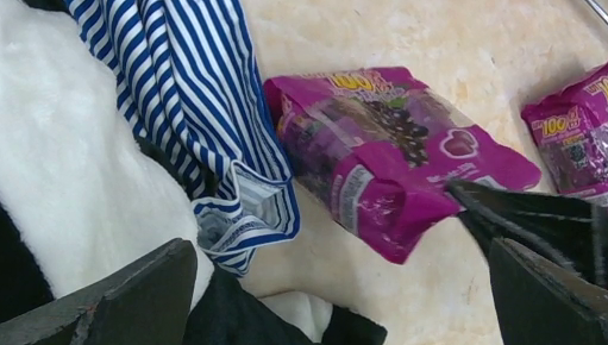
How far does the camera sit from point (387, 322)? about 16.4 in
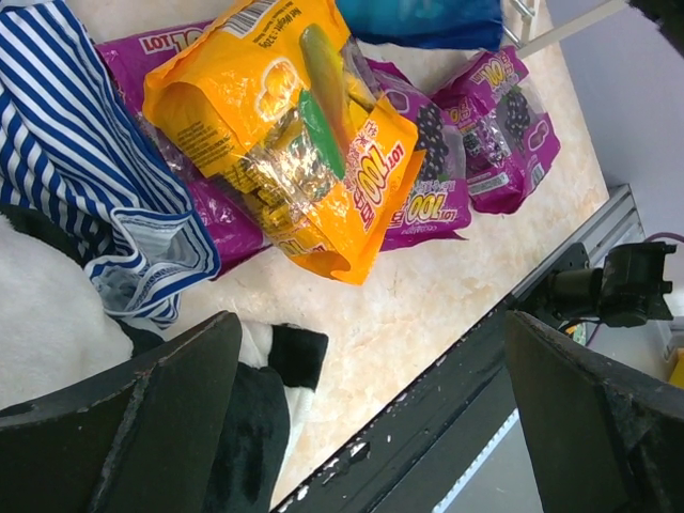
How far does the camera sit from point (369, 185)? about 12.2 in
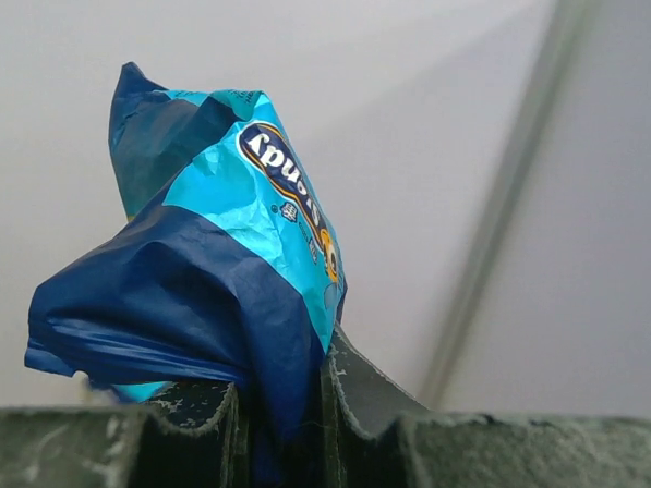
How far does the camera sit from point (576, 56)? about 24.2 in
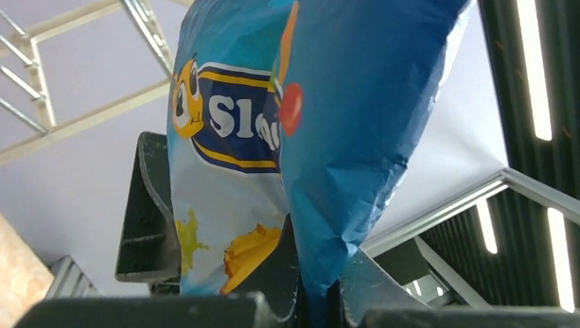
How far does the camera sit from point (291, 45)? about 4.0 in
